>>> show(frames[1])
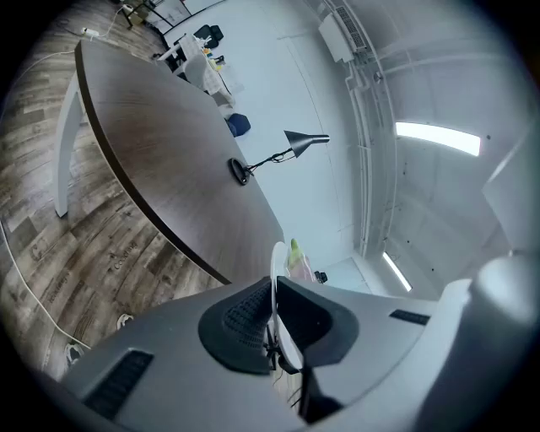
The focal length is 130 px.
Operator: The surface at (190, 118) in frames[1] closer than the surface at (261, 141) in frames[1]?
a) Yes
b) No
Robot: a
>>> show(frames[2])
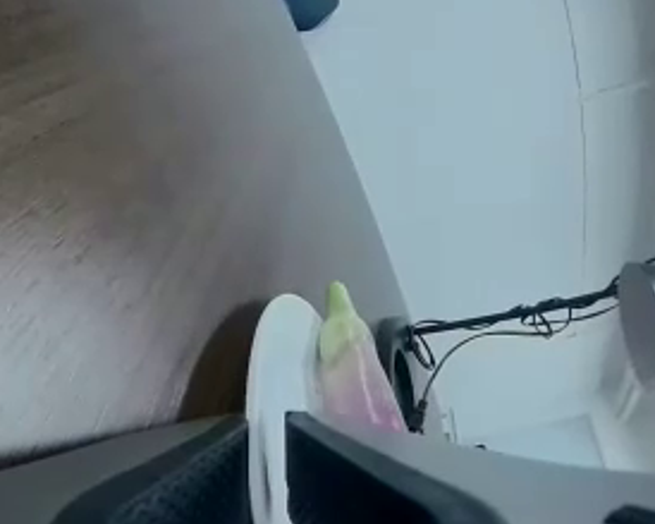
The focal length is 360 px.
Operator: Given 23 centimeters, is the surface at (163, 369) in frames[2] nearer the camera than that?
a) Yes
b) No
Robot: a
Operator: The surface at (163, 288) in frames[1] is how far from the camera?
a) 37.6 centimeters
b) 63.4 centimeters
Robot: b
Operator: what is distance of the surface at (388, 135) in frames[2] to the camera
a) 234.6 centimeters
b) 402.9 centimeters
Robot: a
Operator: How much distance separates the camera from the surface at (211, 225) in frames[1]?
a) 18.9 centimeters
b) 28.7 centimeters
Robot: b
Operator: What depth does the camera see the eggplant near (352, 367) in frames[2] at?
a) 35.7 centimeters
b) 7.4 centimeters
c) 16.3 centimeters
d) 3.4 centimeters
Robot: c
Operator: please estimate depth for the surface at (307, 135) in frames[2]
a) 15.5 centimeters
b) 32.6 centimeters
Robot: b
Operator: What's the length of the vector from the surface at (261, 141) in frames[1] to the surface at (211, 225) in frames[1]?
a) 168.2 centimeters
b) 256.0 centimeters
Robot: b
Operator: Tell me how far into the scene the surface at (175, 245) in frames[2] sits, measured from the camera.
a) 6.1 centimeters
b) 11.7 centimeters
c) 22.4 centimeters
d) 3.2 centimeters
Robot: b
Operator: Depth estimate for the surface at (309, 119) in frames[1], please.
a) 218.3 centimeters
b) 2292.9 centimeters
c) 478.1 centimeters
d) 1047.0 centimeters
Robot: a
